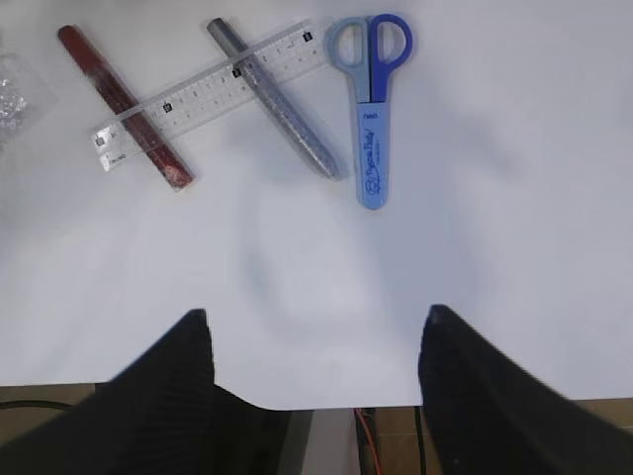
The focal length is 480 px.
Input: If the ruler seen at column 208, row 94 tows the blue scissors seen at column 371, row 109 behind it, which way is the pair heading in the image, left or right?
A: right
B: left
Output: B
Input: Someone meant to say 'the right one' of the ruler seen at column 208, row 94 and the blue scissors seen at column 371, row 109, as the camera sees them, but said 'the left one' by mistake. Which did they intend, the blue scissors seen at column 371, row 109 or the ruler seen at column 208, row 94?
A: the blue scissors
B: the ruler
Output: A
